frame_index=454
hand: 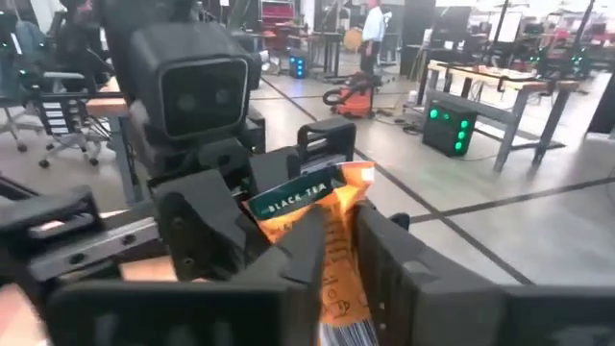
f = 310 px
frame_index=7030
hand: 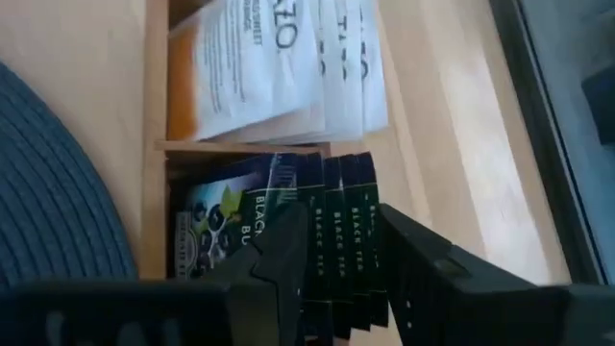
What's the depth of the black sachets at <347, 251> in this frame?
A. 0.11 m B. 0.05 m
A
